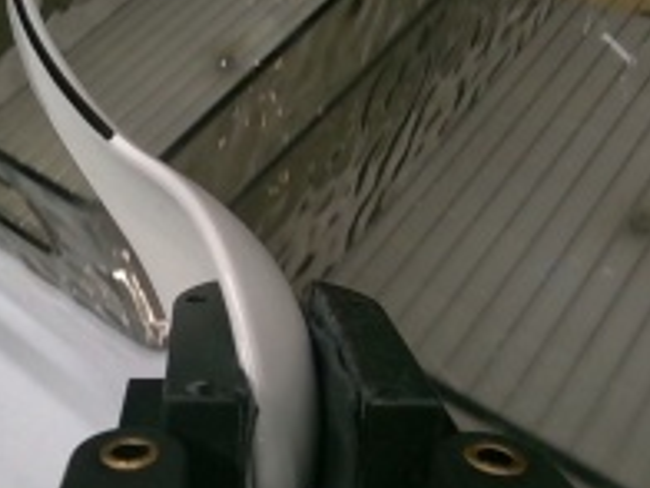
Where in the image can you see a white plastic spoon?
(150, 194)

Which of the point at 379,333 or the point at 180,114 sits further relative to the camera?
the point at 180,114

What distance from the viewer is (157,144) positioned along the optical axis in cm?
29.1

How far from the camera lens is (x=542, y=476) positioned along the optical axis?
7.1 cm

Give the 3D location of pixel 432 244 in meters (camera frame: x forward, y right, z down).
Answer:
(0.259, 0.036, 0.000)

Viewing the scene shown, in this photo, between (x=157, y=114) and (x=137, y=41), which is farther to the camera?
(x=137, y=41)

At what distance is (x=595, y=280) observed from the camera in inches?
9.81

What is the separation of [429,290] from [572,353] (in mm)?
46

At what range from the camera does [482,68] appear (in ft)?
0.96

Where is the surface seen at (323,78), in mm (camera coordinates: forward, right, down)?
(232, -2, -52)

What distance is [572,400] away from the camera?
22.4cm

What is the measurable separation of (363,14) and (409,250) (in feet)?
0.26

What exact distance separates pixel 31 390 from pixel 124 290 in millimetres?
55

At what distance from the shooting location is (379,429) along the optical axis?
75 mm

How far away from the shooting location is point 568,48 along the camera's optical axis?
0.32 meters

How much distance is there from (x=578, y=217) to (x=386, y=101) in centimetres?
8.4

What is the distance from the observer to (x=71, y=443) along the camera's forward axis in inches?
8.40

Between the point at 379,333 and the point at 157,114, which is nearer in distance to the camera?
the point at 379,333
